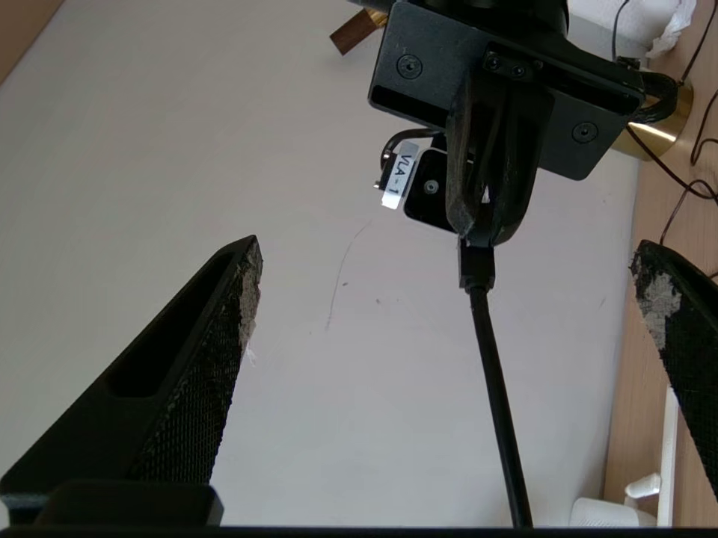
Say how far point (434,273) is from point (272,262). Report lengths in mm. about 203 millimetres
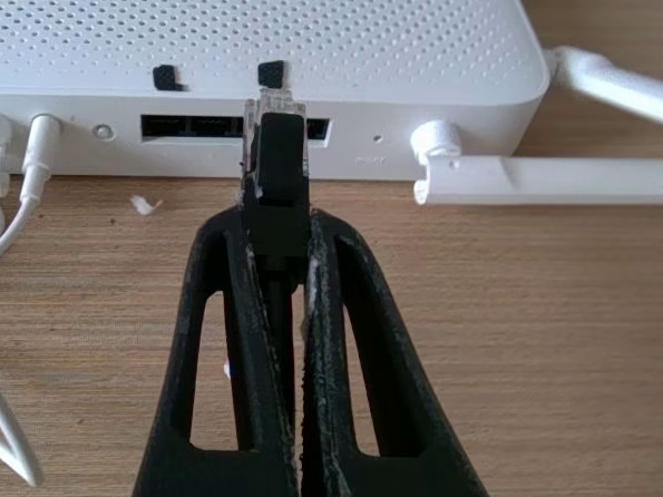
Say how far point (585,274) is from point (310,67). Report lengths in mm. about 103 millimetres
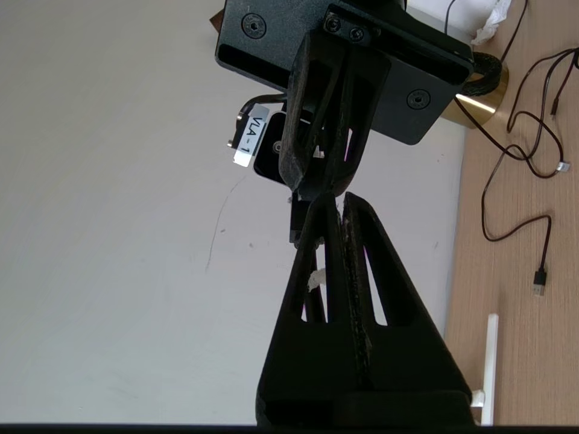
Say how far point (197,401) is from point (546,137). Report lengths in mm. about 580 millimetres
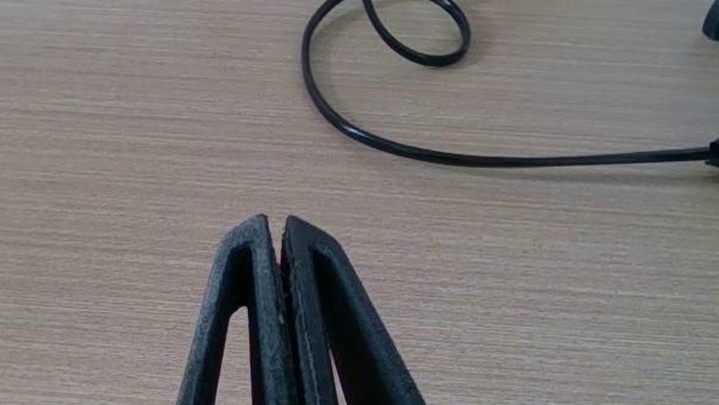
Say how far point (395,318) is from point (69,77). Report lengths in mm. about 167 millimetres
